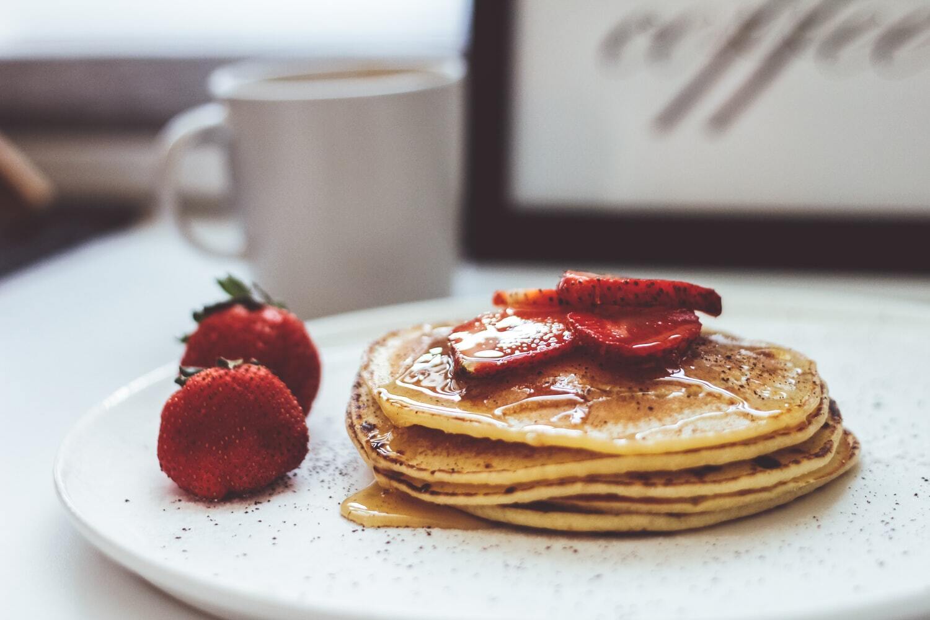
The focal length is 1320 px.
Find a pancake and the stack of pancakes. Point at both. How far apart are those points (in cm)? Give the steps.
Pancake: at (524, 458), depth ~ 28.2 cm
Stack of pancakes: at (599, 433), depth ~ 27.6 cm
Gap across the image ~ 1.6 cm
Depth gap = 28.2 - 27.6 = 0.6 cm
Straight-line distance = sqrt(gap across the image**2 + depth gap**2) = sqrt(1.6**2 + 0.6**2) = 1.7 cm
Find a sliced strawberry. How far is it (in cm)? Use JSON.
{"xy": [634, 292], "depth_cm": 30.7}
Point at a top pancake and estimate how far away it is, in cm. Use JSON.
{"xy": [596, 396], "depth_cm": 28.9}
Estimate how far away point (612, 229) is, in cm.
48.5
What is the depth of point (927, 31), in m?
0.45
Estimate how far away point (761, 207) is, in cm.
47.3
